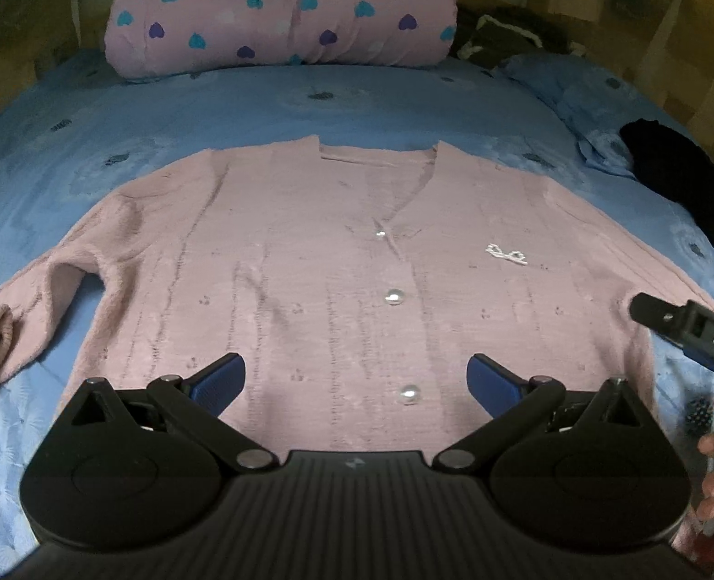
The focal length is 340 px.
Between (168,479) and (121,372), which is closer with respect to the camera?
(168,479)

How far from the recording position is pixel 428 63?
27.92 inches

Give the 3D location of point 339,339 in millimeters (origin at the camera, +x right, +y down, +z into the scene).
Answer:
(-11, 31, 215)

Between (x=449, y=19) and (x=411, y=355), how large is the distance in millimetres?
780

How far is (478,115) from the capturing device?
20.77 inches

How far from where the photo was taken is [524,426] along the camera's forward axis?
2.79 inches

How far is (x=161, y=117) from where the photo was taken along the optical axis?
1.514 ft

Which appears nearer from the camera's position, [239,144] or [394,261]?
[394,261]

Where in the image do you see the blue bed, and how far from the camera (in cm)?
(219, 109), 47.8 cm

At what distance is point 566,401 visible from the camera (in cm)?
8.1

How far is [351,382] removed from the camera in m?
0.196

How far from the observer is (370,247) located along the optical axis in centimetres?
27.2

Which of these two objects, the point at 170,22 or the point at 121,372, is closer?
the point at 121,372

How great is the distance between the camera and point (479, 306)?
0.241 meters

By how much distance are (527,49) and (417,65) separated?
47.2 cm

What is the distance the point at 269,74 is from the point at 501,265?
64.2 cm

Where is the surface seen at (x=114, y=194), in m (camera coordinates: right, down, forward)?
(-0.232, -0.089, 0.259)

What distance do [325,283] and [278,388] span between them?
0.282ft
